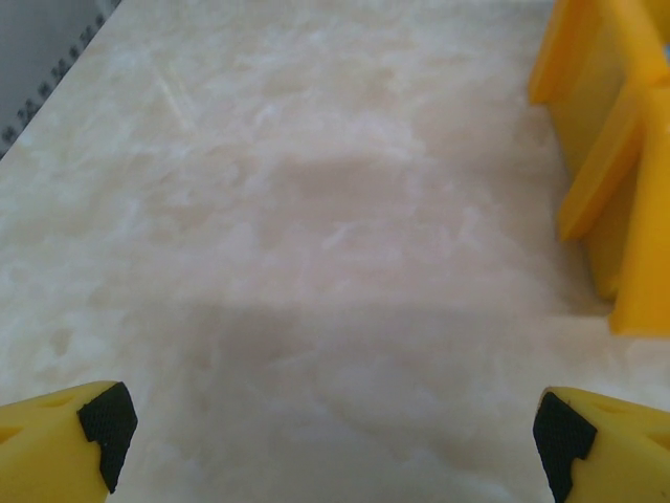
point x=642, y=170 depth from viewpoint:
11.3 cm.
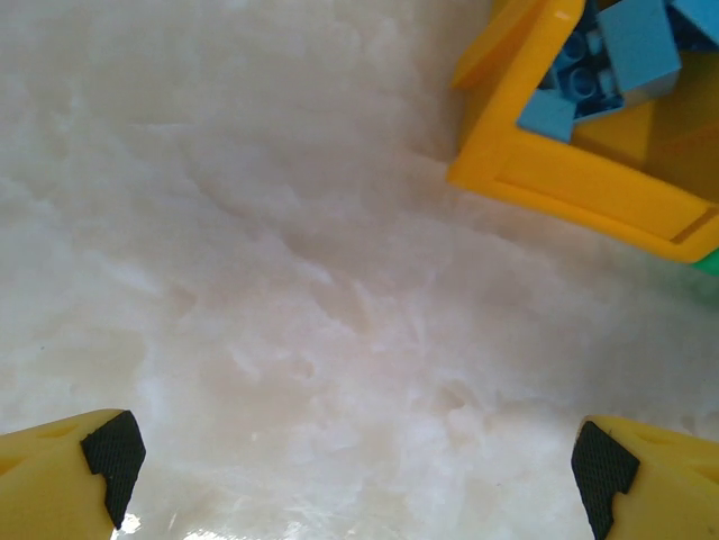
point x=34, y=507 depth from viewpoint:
6.5 cm.
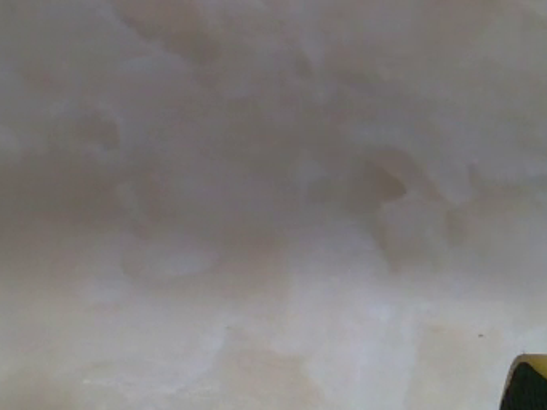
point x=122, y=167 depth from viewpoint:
13.9 cm.
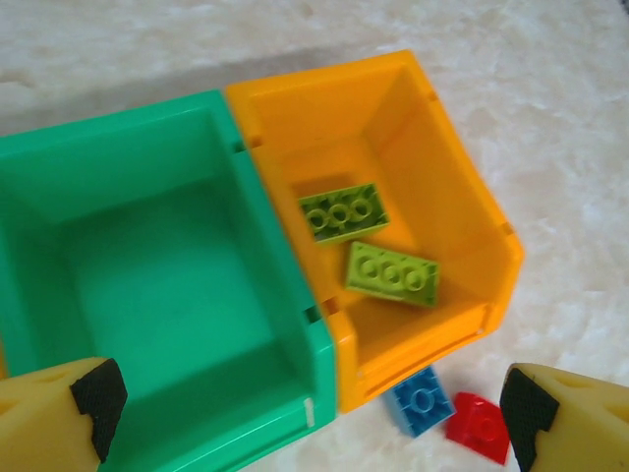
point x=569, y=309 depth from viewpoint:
30.0 cm.
